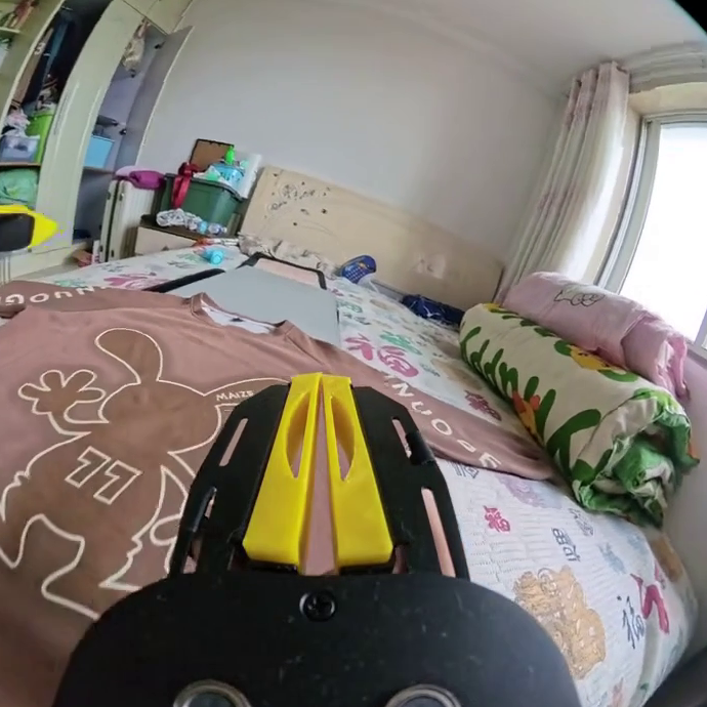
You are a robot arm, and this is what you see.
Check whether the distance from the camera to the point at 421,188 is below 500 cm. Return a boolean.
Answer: true
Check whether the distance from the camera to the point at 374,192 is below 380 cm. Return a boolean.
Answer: true
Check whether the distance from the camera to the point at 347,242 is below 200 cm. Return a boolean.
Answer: false
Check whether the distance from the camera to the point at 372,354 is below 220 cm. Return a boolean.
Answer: true
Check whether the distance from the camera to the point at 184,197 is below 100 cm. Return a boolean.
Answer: false
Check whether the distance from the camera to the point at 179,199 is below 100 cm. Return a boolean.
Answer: false
